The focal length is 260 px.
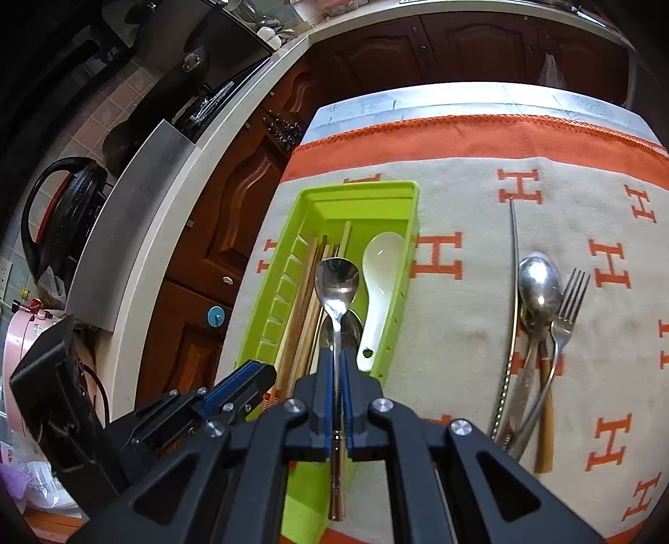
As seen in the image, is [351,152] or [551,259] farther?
[351,152]

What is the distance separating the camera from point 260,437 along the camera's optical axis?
0.06 m

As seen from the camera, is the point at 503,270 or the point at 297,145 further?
the point at 297,145

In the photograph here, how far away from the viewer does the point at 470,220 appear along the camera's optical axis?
199mm

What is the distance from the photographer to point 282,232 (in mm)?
227

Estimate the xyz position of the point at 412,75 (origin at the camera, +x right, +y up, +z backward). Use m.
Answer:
(0.246, 0.681, -0.581)

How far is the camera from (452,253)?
197 millimetres

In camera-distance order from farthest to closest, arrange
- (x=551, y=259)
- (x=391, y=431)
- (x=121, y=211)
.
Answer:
(x=121, y=211)
(x=551, y=259)
(x=391, y=431)

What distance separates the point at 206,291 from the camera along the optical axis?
0.39 meters

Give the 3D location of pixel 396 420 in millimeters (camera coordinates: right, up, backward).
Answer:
(19, -41, -71)

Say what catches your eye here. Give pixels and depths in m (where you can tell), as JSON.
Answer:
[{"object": "green utensil tray", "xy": [268, 293], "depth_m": 0.218}, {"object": "orange-and-grey blanket", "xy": [460, 343], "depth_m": 0.171}, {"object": "fork", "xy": [571, 306]}, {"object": "white ceramic soup spoon", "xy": [379, 285], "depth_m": 0.203}, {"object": "steel spoon", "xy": [540, 285], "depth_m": 0.146}, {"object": "single metal chopstick", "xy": [516, 286], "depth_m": 0.161}]

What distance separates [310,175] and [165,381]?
37.7cm

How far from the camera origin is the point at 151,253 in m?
0.28

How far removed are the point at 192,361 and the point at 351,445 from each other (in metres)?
0.40

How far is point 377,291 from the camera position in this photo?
0.659ft

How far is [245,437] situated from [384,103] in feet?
1.45

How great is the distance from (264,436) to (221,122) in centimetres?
47.5

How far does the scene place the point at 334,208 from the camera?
0.25 m
